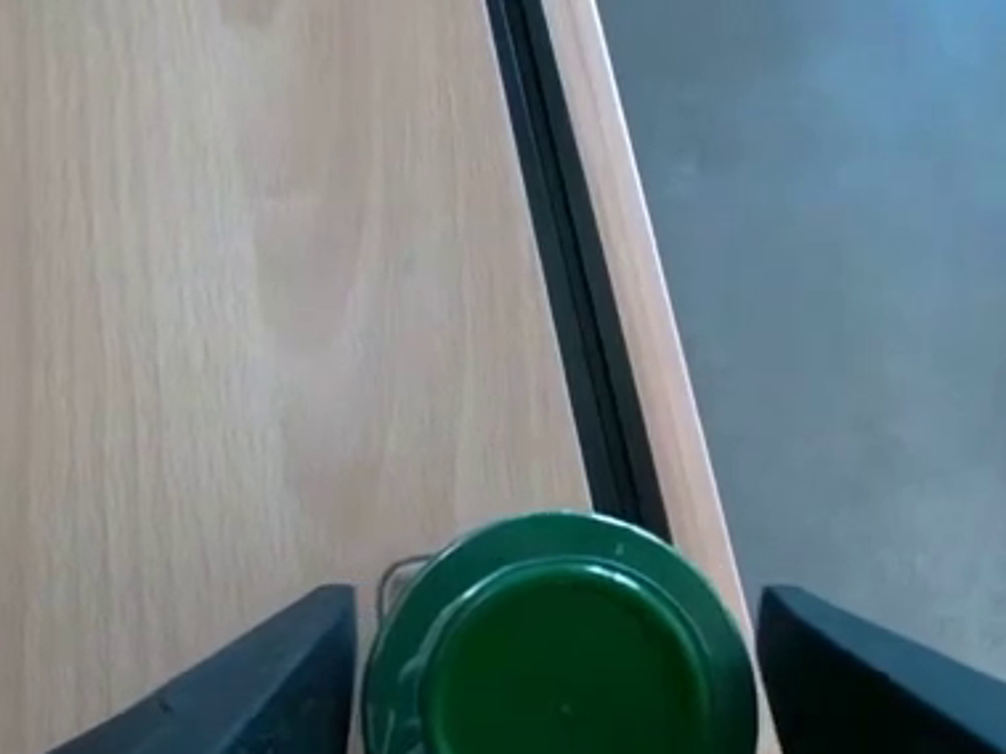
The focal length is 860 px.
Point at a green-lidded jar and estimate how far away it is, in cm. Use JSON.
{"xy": [561, 720], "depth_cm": 9.4}
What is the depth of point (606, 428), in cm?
23.2
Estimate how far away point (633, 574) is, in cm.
9.7
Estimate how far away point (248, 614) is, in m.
0.199
